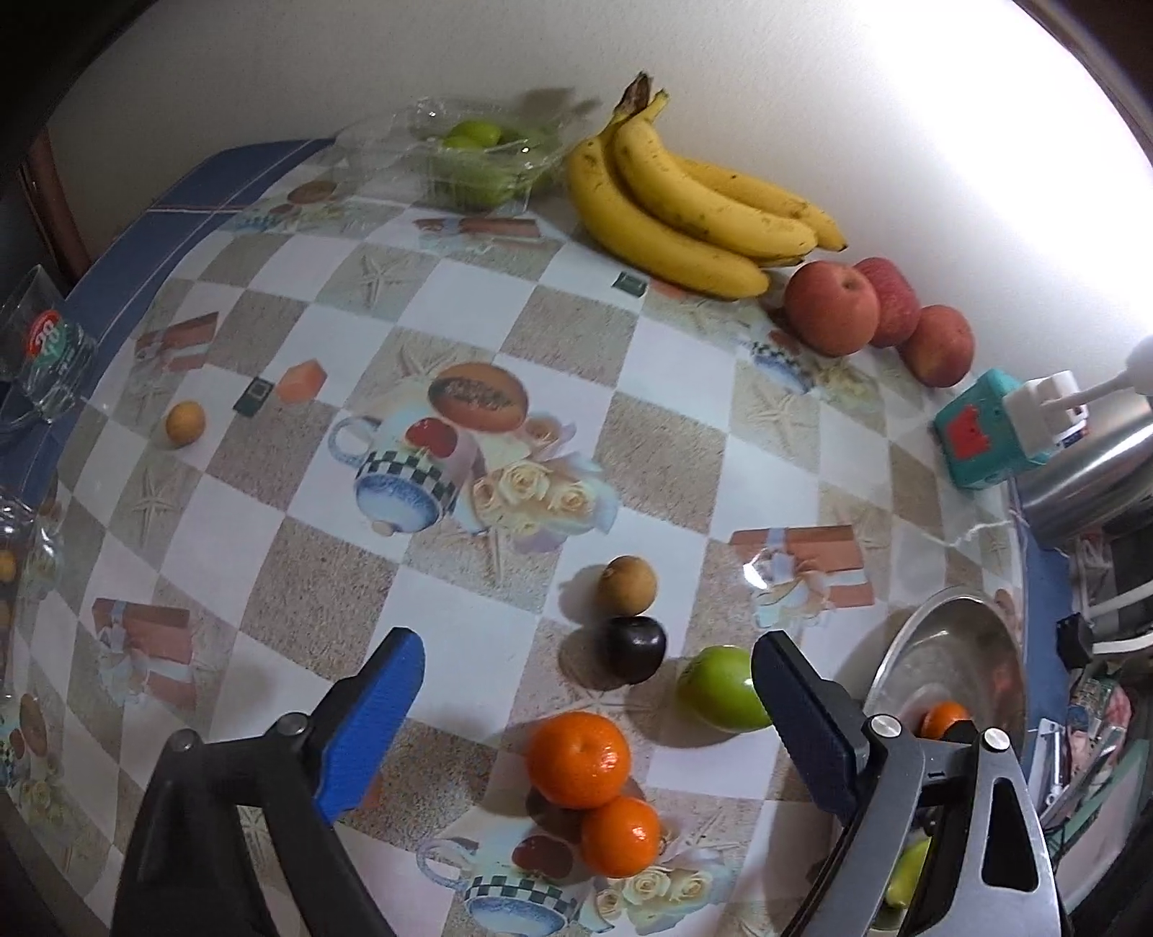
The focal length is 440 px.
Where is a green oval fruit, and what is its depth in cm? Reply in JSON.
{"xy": [714, 685], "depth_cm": 16.2}
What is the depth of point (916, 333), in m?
0.29
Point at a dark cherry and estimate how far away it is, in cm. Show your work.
Location: (634, 646)
Endpoints: (602, 650), (666, 650)
Size in pixels = 666 − 602 = 64 px
Real size ≈ 2.6 cm
Distance = focal length × real size ÷ size in pixels = 440 × 2.6 ÷ 64 = 17.9 cm
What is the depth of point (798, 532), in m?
0.23
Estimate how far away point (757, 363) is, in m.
0.26
